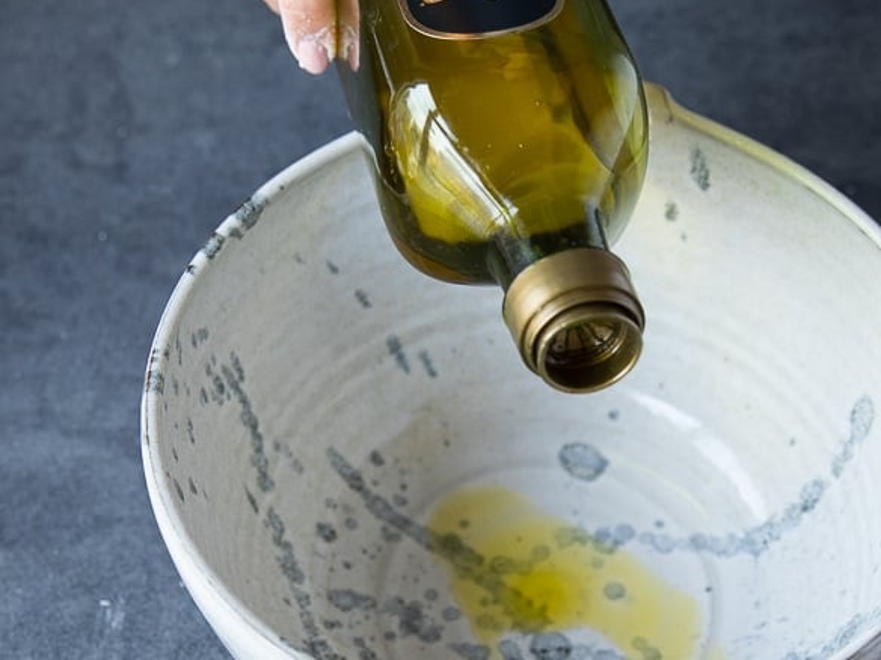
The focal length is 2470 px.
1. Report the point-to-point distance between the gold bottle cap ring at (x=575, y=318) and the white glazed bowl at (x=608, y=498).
15.9 centimeters
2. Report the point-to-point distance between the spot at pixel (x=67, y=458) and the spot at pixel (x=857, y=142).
29.7 centimeters
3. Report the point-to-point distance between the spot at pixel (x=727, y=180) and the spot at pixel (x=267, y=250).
13.7 centimeters
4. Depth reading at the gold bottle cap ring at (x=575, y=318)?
60.5 centimeters
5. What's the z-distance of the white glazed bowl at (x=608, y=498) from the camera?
75.6 centimeters
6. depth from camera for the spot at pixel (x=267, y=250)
71.7 centimeters
